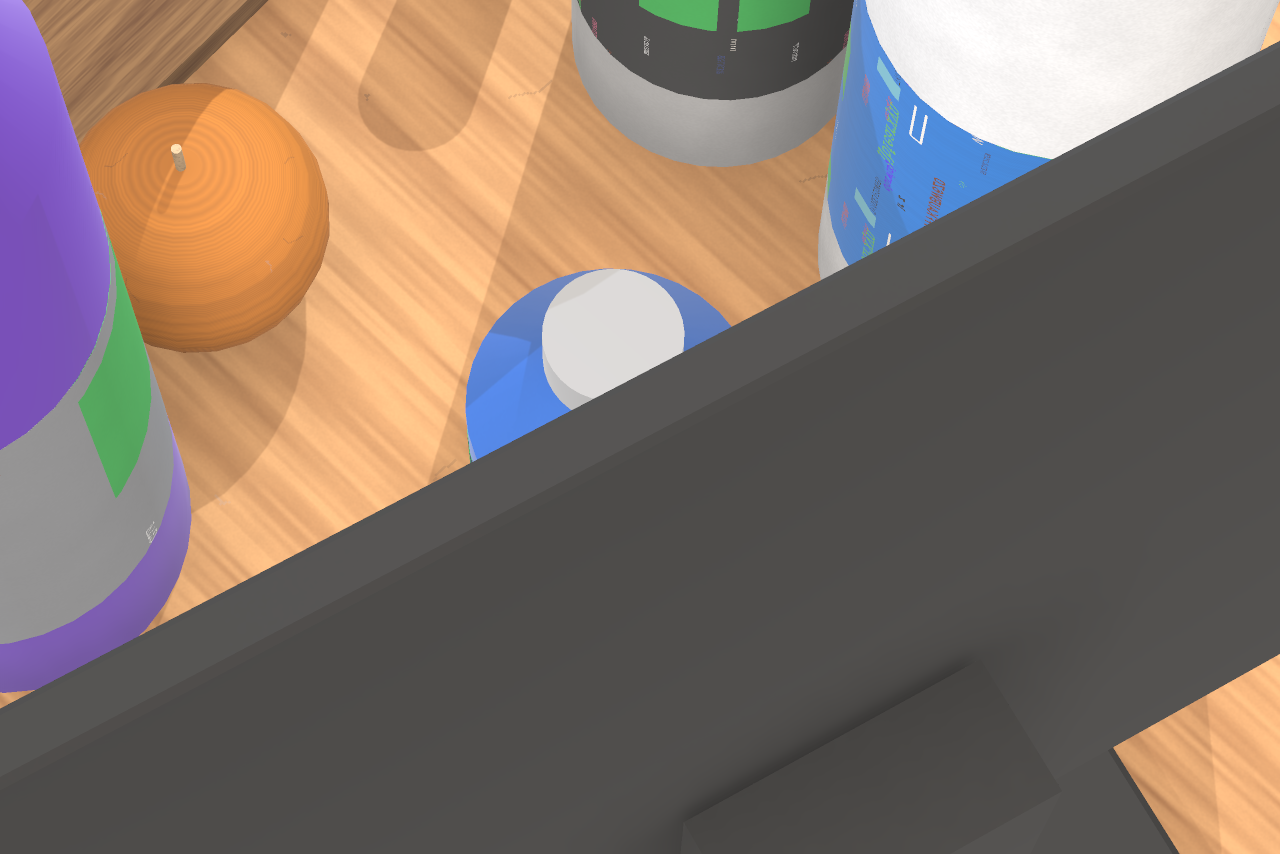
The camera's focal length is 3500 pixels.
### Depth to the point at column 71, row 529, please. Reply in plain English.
76.6 cm.

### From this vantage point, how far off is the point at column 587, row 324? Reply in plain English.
Estimated at 73.8 cm.

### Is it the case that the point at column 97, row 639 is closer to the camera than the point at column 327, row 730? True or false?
False.

